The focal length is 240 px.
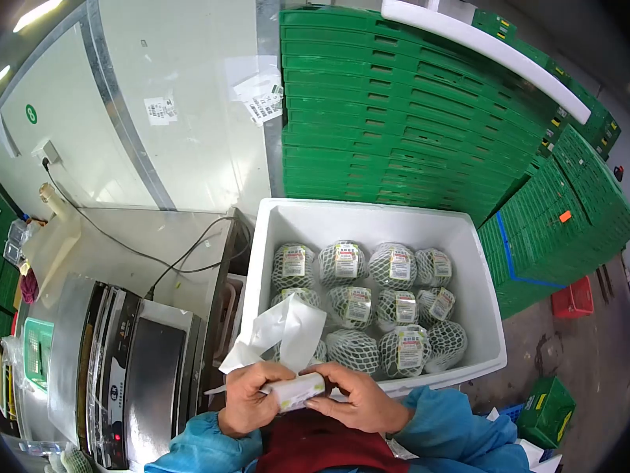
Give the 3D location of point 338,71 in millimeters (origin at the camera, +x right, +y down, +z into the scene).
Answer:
(40, -278, 338)

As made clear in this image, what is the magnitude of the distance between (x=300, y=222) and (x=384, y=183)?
221 millimetres

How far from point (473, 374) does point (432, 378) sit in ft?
0.362

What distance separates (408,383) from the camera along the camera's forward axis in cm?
34.1

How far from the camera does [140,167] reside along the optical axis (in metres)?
0.569

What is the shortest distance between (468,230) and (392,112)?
36.9 centimetres

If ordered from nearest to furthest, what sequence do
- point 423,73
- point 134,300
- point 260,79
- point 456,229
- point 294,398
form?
point 294,398
point 423,73
point 260,79
point 134,300
point 456,229

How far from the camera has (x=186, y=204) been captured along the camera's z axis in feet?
2.360

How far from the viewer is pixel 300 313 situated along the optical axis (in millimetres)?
352

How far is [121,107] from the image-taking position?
0.383 meters

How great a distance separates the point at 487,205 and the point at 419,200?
223 mm

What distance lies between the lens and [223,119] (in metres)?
0.450

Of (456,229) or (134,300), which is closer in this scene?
(134,300)

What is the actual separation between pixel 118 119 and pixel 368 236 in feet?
2.460

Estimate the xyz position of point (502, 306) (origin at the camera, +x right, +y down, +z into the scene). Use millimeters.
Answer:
(1081, 402, 1037)

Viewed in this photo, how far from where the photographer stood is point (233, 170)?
1.931 feet

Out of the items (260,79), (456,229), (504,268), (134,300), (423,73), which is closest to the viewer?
(423,73)

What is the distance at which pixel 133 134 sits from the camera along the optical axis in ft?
1.509

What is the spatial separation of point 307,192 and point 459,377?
0.534 m

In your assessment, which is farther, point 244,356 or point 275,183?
point 275,183

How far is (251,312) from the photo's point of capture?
392 millimetres

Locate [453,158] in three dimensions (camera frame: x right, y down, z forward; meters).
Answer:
(0.310, -0.175, 0.456)

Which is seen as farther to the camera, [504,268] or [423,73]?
[504,268]
